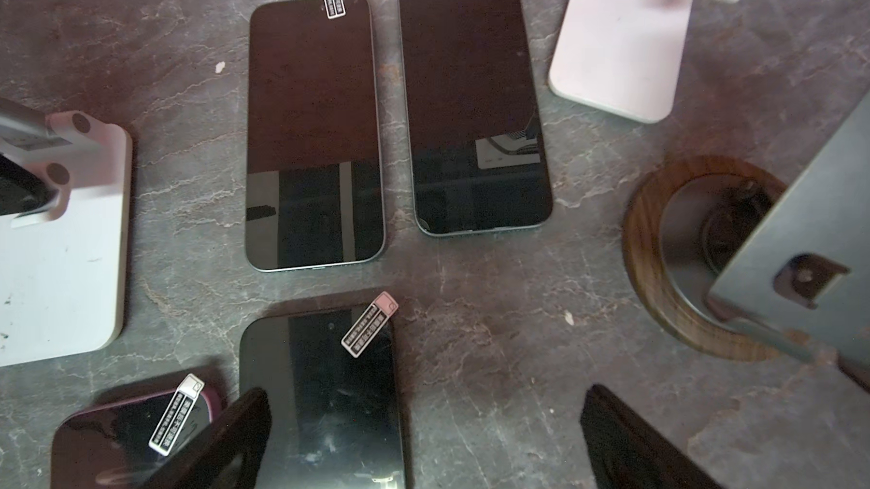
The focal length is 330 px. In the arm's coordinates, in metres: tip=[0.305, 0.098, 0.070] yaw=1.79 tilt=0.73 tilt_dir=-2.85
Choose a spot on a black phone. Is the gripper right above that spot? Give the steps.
Black phone: pixel (332, 469)
Where the gripper would land: (426, 370)
Offset right in the picture ≈ -0.041 m
Offset up in the picture ≈ -0.036 m
Picture right, in the arm's axes = (cos(yaw), sin(yaw)) = (cos(1.79), sin(1.79)) = (-0.217, 0.976)
Picture up, in the arm's axes = (-sin(yaw), cos(yaw)) = (-0.976, -0.217)
Move = offset right × picture right + offset up × picture up = -0.041 × (-0.217, 0.976) + (-0.036) × (-0.976, -0.217) = (0.044, -0.032) m
Goal = tip + move = (0.305, 0.098) + (0.044, -0.032) = (0.349, 0.066) m
Length of the move = √(0.044² + (-0.032)²) = 0.054 m
Lined up (within 0.02 m)? 0.054 ≥ 0.02, so no
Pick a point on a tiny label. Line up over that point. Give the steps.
Tiny label: pixel (383, 307)
Where the gripper would land: (426, 370)
Offset right in the picture ≈ -0.018 m
Offset up in the picture ≈ 0.028 m
Picture right, in the arm's axes = (cos(yaw), sin(yaw)) = (cos(1.79), sin(1.79)) = (-0.217, 0.976)
Picture up, in the arm's axes = (-sin(yaw), cos(yaw)) = (-0.976, -0.217)
Move = offset right × picture right + offset up × picture up = -0.018 × (-0.217, 0.976) + 0.028 × (-0.976, -0.217) = (-0.023, -0.024) m
Goal = tip + move = (0.305, 0.098) + (-0.023, -0.024) = (0.282, 0.074) m
Length of the move = √((-0.023)² + (-0.024)²) = 0.033 m
Lined up before moving (within 0.02 m)? 0.033 ≥ 0.02, so no
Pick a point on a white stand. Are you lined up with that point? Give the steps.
White stand: pixel (51, 303)
Where the gripper would land: (426, 370)
Offset right in the picture ≈ -0.179 m
Offset up in the picture ≈ 0.031 m
Picture right, in the arm's axes = (cos(yaw), sin(yaw)) = (cos(1.79), sin(1.79)) = (-0.217, 0.976)
Picture up, in the arm's axes = (-sin(yaw), cos(yaw)) = (-0.976, -0.217)
Move = offset right × picture right + offset up × picture up = -0.179 × (-0.217, 0.976) + 0.031 × (-0.976, -0.217) = (0.009, -0.181) m
Goal = tip + move = (0.305, 0.098) + (0.009, -0.181) = (0.314, -0.083) m
Length of the move = √(0.009² + (-0.181)²) = 0.181 m
Lined up (within 0.02 m)? 0.181 ≥ 0.02, so no
